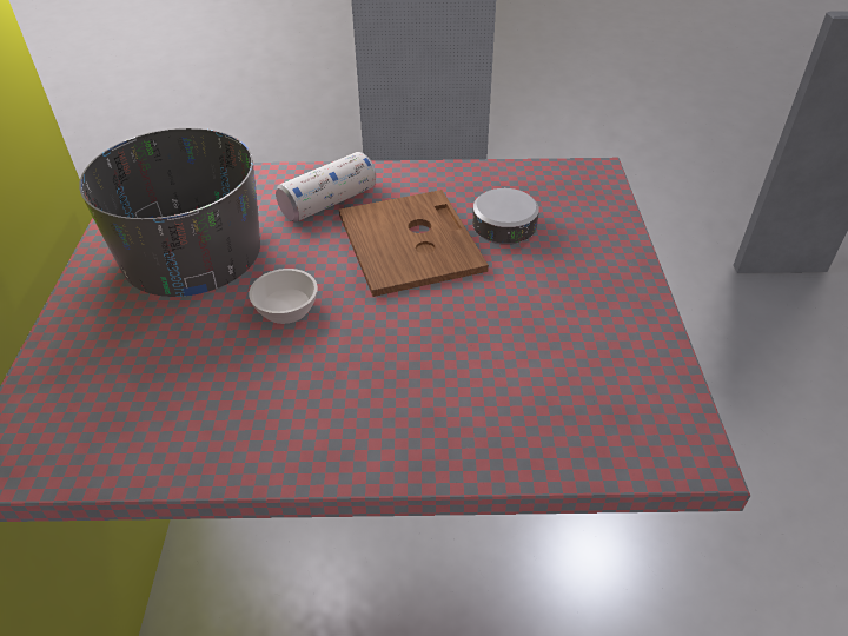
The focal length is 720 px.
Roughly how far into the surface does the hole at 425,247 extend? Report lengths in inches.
0.2
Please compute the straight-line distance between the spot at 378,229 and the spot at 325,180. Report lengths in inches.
3.9
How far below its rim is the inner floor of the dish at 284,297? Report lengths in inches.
0.9
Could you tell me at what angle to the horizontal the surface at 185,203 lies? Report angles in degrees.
84
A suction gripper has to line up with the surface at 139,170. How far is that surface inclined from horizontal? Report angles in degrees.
85
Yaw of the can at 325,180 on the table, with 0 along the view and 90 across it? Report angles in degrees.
51
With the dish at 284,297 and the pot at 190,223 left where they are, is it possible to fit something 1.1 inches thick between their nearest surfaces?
yes
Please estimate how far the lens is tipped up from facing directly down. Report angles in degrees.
46
